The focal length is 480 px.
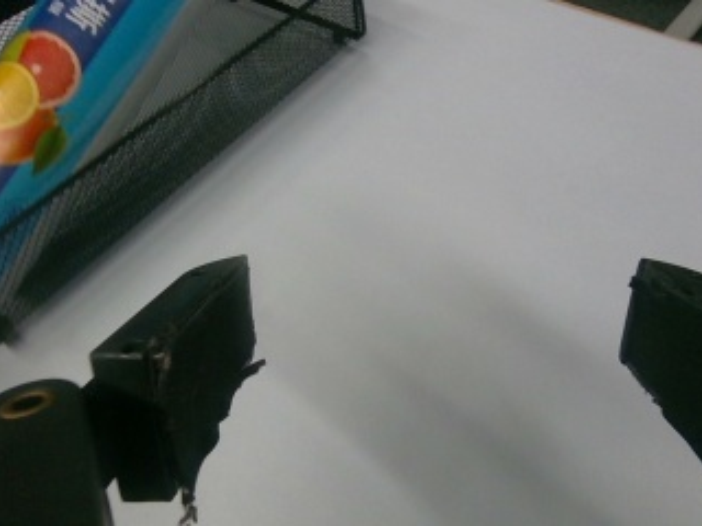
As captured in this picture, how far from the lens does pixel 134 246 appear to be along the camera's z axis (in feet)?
0.941

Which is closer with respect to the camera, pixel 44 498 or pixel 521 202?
pixel 44 498

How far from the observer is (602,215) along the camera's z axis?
256 mm

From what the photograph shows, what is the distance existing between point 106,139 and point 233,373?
0.692 ft

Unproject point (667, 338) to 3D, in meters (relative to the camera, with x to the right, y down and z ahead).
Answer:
(0.054, 0.013, 0.076)

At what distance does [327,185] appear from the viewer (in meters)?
0.293

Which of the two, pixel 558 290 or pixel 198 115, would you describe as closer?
pixel 558 290

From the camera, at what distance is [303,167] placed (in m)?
0.303

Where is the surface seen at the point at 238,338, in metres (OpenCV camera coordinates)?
(-0.019, 0.013, 0.082)

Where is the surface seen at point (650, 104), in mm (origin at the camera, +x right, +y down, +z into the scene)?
(197, -105, 296)

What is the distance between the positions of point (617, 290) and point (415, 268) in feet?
0.341

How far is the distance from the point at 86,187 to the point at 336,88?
175 millimetres

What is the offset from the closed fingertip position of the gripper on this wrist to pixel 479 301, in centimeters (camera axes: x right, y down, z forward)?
(4.8, 1.3, 12.8)

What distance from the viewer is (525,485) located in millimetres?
193

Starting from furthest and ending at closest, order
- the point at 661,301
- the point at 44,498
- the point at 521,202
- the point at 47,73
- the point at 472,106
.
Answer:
the point at 472,106
the point at 521,202
the point at 47,73
the point at 661,301
the point at 44,498

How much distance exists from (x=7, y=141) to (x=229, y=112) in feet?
0.364

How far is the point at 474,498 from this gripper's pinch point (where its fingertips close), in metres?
0.127

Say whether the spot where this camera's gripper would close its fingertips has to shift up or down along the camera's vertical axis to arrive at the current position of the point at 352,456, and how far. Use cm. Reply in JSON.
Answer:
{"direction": "down", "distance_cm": 7.9}

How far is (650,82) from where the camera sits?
1.004ft

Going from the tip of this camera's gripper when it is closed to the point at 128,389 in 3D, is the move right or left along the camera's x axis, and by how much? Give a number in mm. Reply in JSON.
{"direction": "left", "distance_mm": 47}

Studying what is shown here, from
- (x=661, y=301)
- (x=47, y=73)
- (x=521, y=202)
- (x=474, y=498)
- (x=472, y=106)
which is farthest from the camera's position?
(x=472, y=106)

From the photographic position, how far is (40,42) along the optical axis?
0.745ft

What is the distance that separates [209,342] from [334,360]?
165mm

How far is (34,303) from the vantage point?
268 mm

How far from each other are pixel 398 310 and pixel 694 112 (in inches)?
9.25

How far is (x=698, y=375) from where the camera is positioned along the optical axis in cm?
7.0

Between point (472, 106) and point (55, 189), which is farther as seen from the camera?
point (472, 106)
